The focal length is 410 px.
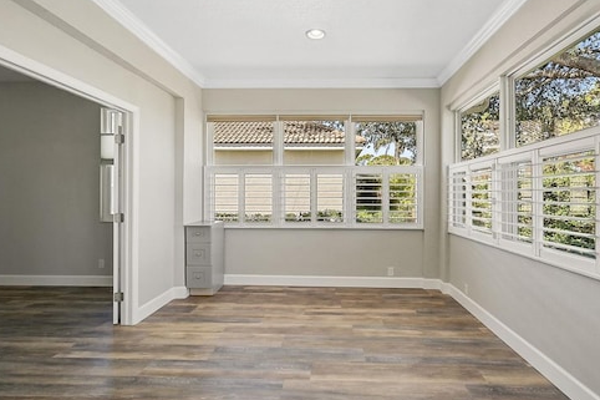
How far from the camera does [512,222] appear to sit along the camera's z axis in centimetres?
312

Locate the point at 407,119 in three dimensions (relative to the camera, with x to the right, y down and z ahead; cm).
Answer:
(135, -101, 501)

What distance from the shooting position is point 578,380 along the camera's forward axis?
88.8 inches

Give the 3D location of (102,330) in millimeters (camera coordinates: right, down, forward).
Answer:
(-1705, 1133, 3660)

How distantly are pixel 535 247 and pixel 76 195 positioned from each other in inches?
205

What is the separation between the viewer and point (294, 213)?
5.20 metres

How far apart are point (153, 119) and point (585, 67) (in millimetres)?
3669

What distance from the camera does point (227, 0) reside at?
2.99 metres

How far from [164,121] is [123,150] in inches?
29.4

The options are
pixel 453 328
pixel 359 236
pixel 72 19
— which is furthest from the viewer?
pixel 359 236

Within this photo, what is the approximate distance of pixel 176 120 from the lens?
4.68m

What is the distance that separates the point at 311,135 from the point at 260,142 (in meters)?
0.66

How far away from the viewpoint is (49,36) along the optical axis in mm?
2694

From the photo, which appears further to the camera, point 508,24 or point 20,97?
point 20,97

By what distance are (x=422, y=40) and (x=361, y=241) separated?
96.4 inches

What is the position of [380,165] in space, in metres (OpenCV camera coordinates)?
(1.02, -0.44, 5.10)

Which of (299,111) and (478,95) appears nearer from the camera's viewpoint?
(478,95)

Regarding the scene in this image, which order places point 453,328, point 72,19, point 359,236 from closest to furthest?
point 72,19, point 453,328, point 359,236

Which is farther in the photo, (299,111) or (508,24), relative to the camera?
(299,111)

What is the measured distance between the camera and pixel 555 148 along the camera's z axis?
250 centimetres

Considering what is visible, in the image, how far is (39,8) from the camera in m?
2.45

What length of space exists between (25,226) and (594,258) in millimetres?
6065

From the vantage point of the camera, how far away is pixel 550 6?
2417 mm
